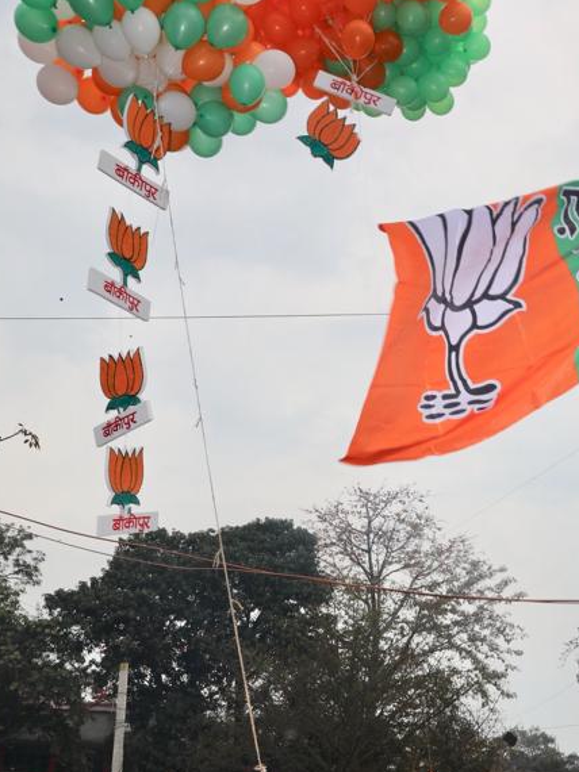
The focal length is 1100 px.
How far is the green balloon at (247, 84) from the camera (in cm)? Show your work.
Opposite edges: (246, 62), (246, 107)
Actual size ~ 33.2 cm
Apparent size = 107 - 62 = 45 px
Depth = focal length * actual size / apparent size = 1100 * 33.2 / 45 = 811.6 cm
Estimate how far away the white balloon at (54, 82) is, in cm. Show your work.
Opposite edges: (54, 64), (54, 105)
Actual size ~ 30.8 cm
Apparent size = 105 - 64 = 41 px
Depth = focal length * actual size / apparent size = 1100 * 30.8 / 41 = 826.3 cm
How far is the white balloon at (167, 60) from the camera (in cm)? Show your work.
Opposite edges: (162, 34), (176, 80)
Actual size ~ 34.2 cm
Apparent size = sqrt((176 - 162)**2 + (80 - 34)**2) = 48 px
Depth = focal length * actual size / apparent size = 1100 * 34.2 / 48 = 783.8 cm
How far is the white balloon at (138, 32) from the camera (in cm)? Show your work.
Opposite edges: (140, 7), (140, 56)
Actual size ~ 33.4 cm
Apparent size = 56 - 7 = 49 px
Depth = focal length * actual size / apparent size = 1100 * 33.4 / 49 = 749.8 cm
